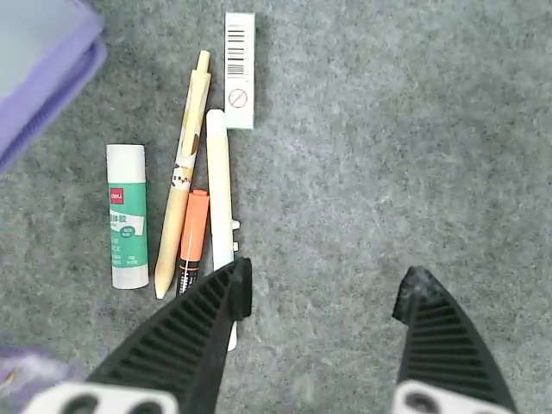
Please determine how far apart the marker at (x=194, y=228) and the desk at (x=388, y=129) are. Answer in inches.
5.0
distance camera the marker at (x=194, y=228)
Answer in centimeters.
22.4
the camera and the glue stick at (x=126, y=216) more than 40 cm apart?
No.
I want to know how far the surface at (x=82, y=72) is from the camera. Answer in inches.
8.5
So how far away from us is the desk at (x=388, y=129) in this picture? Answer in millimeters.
230
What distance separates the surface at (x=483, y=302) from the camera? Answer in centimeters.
23.8
